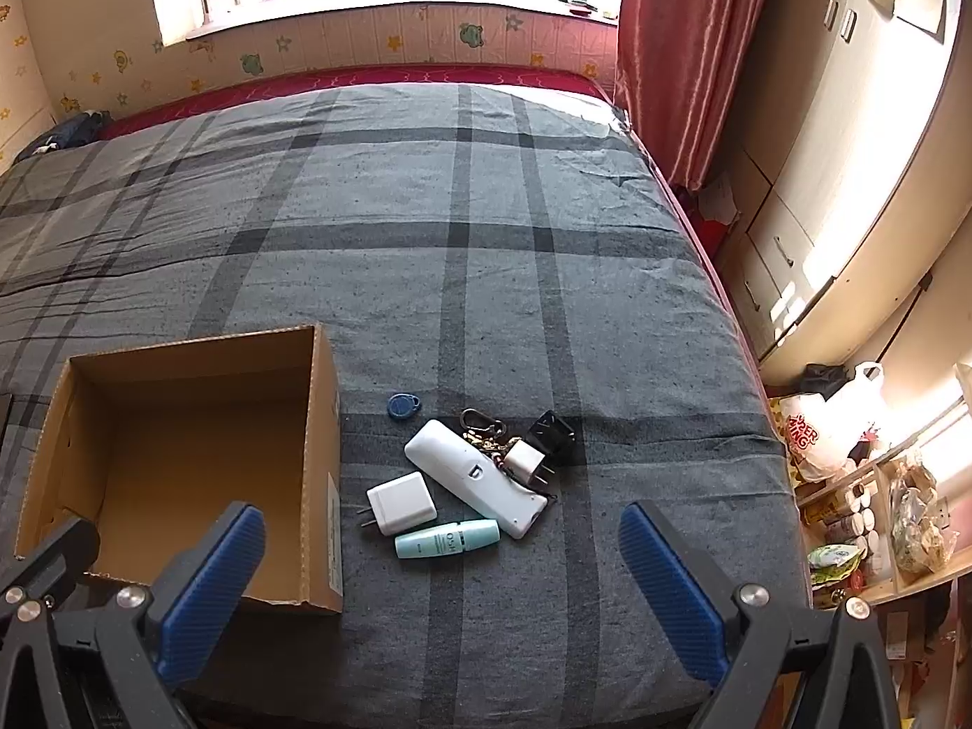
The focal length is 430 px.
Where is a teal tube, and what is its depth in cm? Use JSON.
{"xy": [447, 539], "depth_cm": 33.9}
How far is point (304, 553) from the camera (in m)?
0.24
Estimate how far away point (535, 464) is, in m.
0.37
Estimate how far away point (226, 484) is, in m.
0.38
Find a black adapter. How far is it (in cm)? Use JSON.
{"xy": [551, 432], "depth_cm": 38.4}
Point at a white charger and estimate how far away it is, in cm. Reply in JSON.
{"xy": [403, 502], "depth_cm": 35.6}
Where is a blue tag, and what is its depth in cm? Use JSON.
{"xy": [399, 406], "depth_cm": 42.3}
